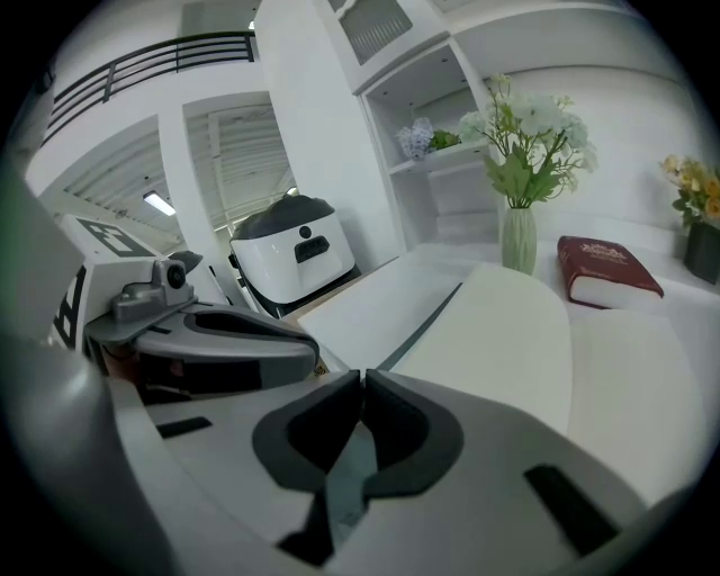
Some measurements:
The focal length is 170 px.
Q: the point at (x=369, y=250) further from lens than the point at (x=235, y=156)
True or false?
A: false
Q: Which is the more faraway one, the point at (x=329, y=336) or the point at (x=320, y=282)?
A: the point at (x=320, y=282)
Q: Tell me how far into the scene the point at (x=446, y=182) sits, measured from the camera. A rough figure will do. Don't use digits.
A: fifty-one centimetres
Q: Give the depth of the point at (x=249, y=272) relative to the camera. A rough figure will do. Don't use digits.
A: sixty-eight centimetres
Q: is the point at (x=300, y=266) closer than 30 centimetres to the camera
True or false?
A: false
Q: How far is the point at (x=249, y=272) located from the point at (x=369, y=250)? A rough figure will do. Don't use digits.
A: sixty-seven centimetres
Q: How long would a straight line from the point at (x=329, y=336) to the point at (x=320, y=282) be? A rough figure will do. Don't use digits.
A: fifty-one centimetres
